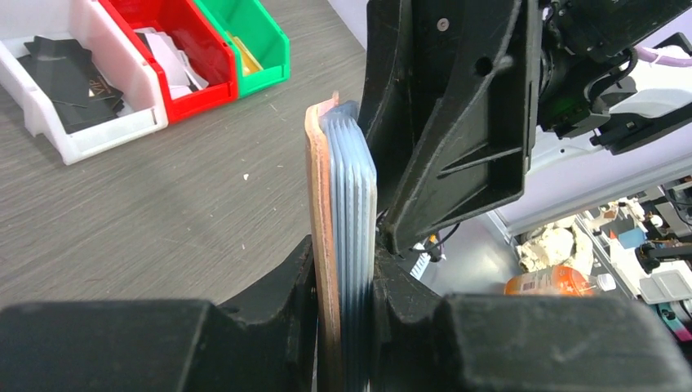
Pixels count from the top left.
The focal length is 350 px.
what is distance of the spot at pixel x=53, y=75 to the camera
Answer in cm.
39.4
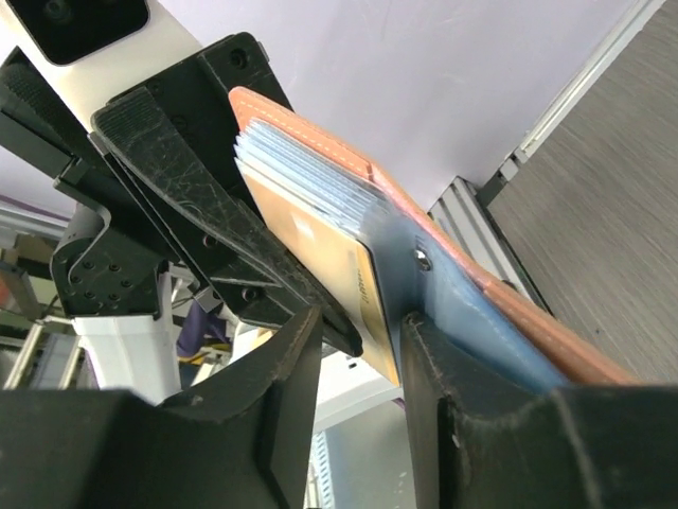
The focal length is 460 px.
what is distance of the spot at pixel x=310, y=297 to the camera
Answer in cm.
15.3
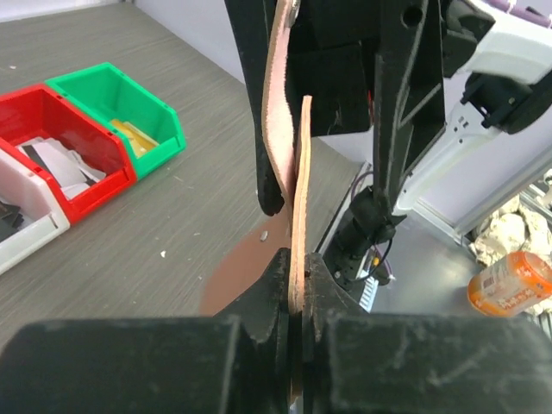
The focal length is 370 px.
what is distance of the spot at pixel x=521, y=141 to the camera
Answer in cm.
75.6
